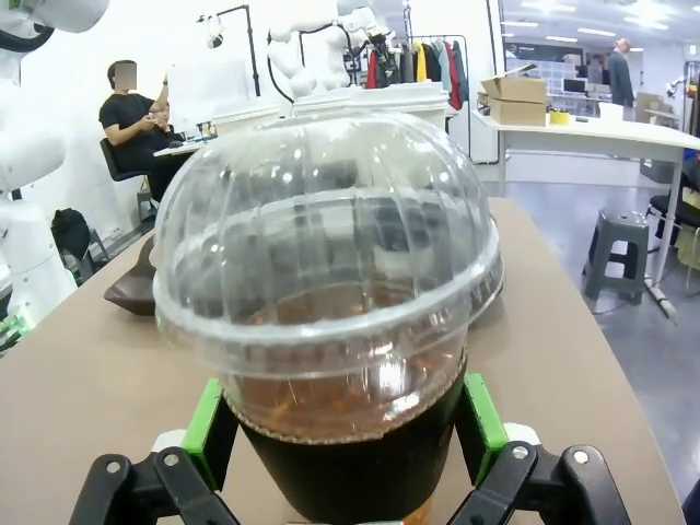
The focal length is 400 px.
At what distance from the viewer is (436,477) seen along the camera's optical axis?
12.1cm

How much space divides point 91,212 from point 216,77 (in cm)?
162.6

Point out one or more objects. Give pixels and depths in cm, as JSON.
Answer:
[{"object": "cup", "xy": [328, 327], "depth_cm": 6.9}]

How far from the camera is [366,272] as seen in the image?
7.2cm

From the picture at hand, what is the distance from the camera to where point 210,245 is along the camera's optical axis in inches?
3.02

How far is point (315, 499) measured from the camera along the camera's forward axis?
0.337 ft

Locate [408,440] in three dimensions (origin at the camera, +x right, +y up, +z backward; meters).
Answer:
(0.014, -0.041, -0.090)

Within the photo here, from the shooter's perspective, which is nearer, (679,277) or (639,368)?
(639,368)

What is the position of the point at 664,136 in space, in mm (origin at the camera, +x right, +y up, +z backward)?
(1360, 592, -1253)

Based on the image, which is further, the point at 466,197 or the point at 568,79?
the point at 568,79

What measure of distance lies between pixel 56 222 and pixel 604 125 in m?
3.197

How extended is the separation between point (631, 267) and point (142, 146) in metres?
3.238

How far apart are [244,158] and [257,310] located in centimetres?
3.3

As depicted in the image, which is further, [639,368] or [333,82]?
[333,82]

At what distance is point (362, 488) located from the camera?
0.096m

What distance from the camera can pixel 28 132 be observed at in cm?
47.2

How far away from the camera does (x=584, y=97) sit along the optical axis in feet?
13.483

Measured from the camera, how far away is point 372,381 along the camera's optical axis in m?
0.078
